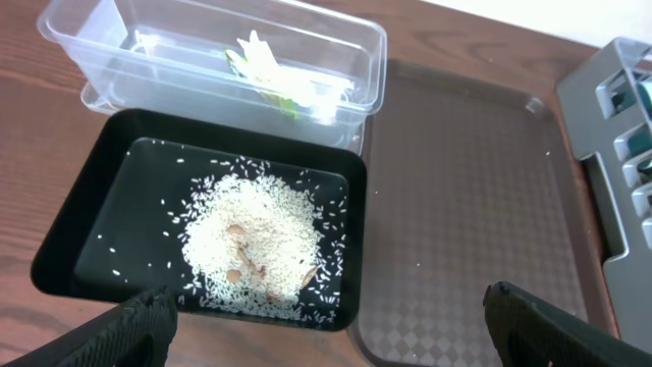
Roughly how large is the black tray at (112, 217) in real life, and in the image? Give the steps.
Real size ≈ 27.1 cm
Edges: (68, 198), (362, 238)
Size in the image = √((362 − 68)² + (238 − 198)²) = 297 px
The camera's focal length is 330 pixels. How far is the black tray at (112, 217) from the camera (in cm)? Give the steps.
Distance = focal length × real size / size in the image = 330 × 27.1 / 297 = 30.1 cm
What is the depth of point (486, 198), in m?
0.421
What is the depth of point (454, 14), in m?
0.585
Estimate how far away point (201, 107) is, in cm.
35.6
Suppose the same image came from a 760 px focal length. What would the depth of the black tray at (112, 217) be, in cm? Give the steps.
Distance = focal length × real size / size in the image = 760 × 27.1 / 297 = 69.3 cm
